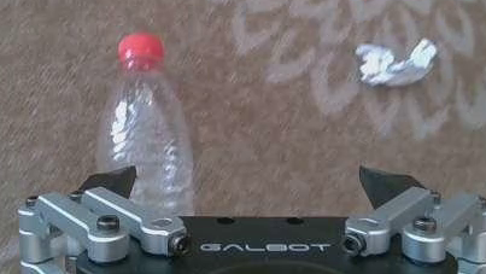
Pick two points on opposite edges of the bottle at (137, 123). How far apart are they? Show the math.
Actual span ≈ 5.7 cm
Opposite edges: (103, 123), (186, 123)
Span in the image = 186 - 103 = 83 px
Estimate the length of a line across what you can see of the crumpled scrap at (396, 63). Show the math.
Actual span ≈ 6.3 cm
Opposite edges: (360, 67), (434, 60)
Span in the image = sqrt((434 - 360)^2 + (67 - 60)^2) = 74 px
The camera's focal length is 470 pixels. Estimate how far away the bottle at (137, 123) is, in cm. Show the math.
Depth = focal length * actual span / span in the image = 470 * 5.7 / 83 = 32.3 cm
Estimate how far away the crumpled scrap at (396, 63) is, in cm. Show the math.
Depth = focal length * actual span / span in the image = 470 * 6.3 / 74 = 40.0 cm
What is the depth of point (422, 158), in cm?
38.9
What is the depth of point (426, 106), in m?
0.407
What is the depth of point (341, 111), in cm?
39.2
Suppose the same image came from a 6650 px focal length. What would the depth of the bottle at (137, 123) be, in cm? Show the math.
Depth = focal length * actual span / span in the image = 6650 * 5.7 / 83 = 456.7 cm
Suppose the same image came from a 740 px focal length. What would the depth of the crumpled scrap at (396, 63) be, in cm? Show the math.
Depth = focal length * actual span / span in the image = 740 * 6.3 / 74 = 63.0 cm
